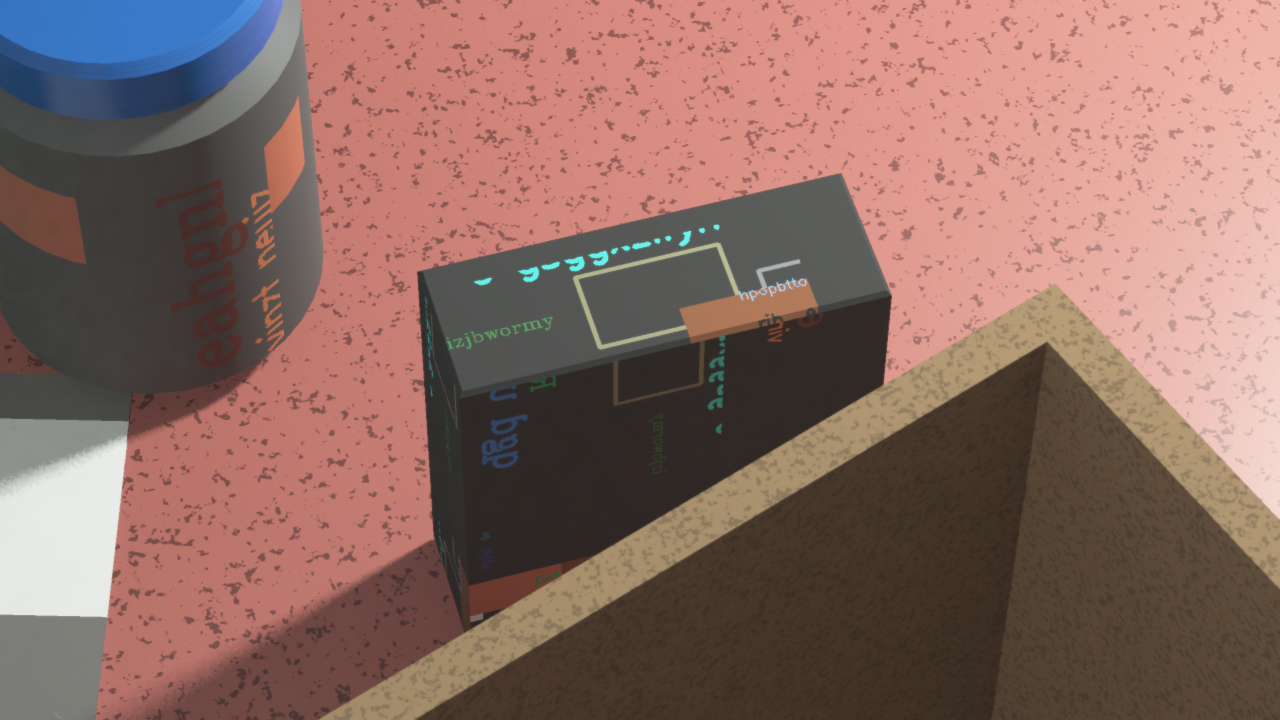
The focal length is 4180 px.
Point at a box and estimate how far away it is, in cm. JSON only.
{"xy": [634, 374], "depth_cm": 70.6}
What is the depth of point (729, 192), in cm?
82.8
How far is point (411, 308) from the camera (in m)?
0.811
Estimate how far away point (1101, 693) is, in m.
0.575
